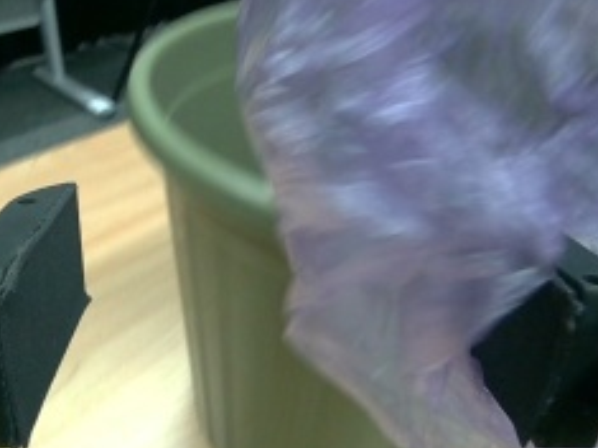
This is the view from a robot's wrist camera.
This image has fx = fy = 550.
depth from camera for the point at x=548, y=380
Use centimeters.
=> 7.6 cm
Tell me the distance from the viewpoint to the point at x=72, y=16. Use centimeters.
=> 217.5 cm
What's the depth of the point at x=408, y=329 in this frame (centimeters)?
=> 8.7 cm
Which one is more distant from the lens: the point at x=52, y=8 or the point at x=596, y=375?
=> the point at x=52, y=8
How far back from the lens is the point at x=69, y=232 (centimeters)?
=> 9.5 cm
